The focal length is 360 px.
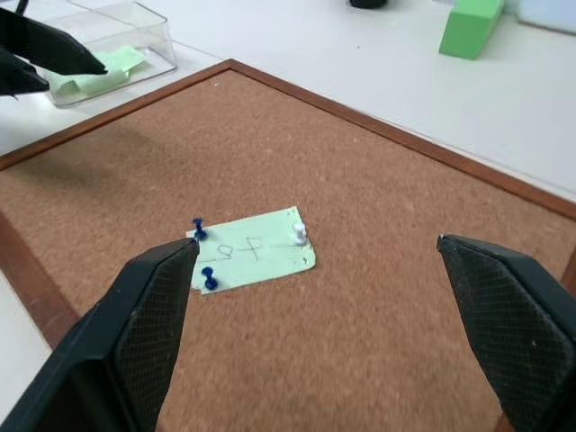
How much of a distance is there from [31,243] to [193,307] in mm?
124

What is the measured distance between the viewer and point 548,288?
0.067 metres

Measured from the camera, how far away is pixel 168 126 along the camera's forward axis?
32.3 centimetres

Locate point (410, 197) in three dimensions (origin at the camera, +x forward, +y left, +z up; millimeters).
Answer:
(255, -92, 14)

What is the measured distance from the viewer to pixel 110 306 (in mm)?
66

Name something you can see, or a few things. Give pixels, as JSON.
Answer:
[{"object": "clear box", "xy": [135, 27]}]

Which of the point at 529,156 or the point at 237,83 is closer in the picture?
the point at 529,156

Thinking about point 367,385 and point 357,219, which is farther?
point 357,219

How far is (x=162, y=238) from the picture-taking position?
0.232 m

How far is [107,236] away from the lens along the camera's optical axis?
0.233m

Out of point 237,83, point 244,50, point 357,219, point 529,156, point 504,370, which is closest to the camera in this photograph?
point 504,370

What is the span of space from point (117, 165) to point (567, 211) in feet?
1.104

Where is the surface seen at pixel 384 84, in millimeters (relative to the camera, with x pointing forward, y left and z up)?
(390, -112, 146)

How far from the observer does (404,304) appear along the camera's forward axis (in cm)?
19.7

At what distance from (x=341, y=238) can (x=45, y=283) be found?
0.182 m

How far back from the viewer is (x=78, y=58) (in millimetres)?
243

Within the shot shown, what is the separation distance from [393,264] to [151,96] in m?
0.288

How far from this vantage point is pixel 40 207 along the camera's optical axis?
0.253 metres
